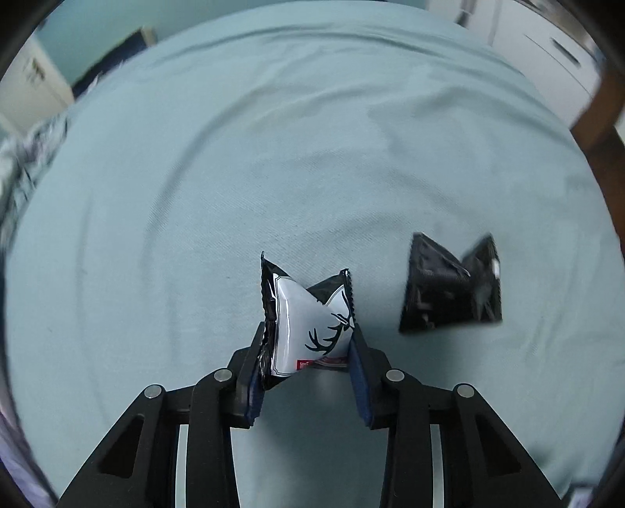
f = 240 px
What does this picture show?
A black gripper holds a small black and white wrapped packet over a pale blue-green cloth, with another dark packet lying nearby.
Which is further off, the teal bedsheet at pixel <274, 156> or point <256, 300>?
teal bedsheet at pixel <274, 156>
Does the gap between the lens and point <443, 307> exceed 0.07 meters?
Yes
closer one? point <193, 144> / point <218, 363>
point <218, 363>
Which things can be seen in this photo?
A black gripper, two small wrapped packets, a pale blue-green cloth and some white drawers or cabinets in the background.
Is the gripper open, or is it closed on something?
Closed on a packet
